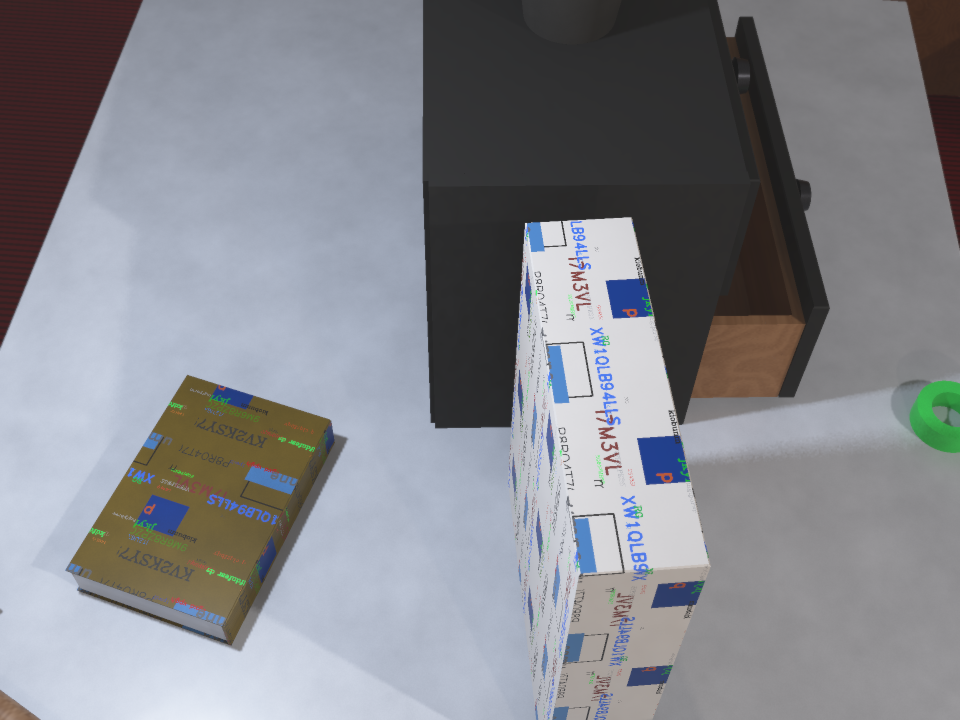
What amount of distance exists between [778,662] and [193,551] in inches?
15.78

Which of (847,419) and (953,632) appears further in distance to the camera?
(847,419)

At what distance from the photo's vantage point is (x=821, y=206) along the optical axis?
1042 mm

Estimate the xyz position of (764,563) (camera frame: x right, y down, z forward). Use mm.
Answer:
(201, 144, 832)

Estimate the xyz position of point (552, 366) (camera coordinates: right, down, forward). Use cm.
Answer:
(3.6, 0.3, 58.8)

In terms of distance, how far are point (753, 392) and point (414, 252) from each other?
30.7cm

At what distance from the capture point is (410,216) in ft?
3.370

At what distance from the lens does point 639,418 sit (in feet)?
1.872

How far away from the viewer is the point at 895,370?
93.6 cm

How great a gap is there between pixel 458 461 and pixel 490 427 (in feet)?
0.127

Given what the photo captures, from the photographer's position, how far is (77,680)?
2.539 ft

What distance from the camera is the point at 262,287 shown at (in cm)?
97.6

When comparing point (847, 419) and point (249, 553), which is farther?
point (847, 419)

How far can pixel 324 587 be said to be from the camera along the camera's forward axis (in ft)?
2.678

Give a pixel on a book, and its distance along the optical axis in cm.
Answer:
(204, 509), 81.6 cm

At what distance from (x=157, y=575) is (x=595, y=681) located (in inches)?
12.64

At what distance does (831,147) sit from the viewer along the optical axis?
108.7 centimetres

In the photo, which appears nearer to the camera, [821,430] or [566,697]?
[566,697]
